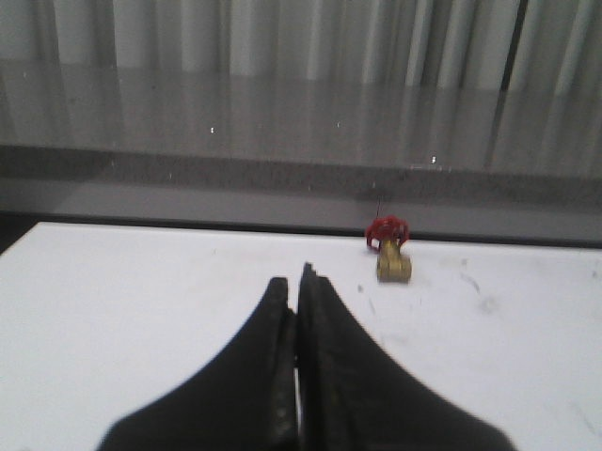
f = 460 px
From this vantage point, how far off is the spot at x=4, y=369? Measure in centimetres. A rough figure will do.
approx. 35 cm
Quick sanity check: the spot at x=220, y=199 more than 70 cm out from the camera?
no
Where along the depth axis is the spot at x=194, y=17, counting from the camera? Measure in centimetres. A rough figure will do.
approx. 107 cm
hey which is further back, the spot at x=277, y=242 or the spot at x=219, y=283
the spot at x=277, y=242
Tell me whether the spot at x=166, y=232 is closer to the camera than the spot at x=207, y=60.
yes
The spot at x=4, y=369 and the spot at x=219, y=283: distance? Measure in centimetres. A rough figure will do.
approx. 19 cm
